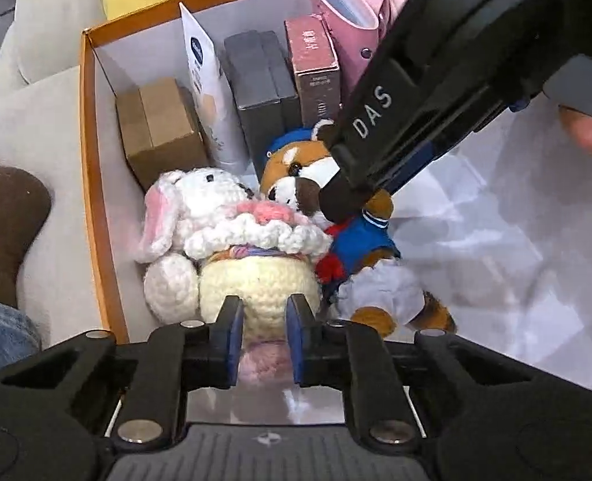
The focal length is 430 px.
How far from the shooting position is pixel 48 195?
0.338 meters

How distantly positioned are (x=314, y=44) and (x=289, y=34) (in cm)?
1.9

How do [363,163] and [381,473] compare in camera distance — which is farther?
[363,163]

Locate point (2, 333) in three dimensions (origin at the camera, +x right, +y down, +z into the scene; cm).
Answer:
(-18.1, 6.4, 22.4)

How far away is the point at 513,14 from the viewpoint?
0.081 meters

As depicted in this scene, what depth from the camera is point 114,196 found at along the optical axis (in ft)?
0.677

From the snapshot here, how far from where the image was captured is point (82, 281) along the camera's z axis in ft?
0.930

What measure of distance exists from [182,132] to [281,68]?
7.2 centimetres

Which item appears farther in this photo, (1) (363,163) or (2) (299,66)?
(2) (299,66)

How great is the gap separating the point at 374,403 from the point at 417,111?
7.2 cm

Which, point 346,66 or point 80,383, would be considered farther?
point 346,66

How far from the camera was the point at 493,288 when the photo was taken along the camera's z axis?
25.8cm

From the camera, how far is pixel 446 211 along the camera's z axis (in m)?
0.288

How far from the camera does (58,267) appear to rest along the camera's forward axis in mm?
292

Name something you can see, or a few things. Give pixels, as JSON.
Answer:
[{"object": "pink flower bouquet", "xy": [202, 215]}, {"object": "orange-rimmed cardboard box", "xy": [85, 140]}]

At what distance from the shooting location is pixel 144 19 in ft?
0.778

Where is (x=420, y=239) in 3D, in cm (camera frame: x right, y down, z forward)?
(8.1, 0.0, 27.7)

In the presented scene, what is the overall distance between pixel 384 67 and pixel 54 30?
0.589 m
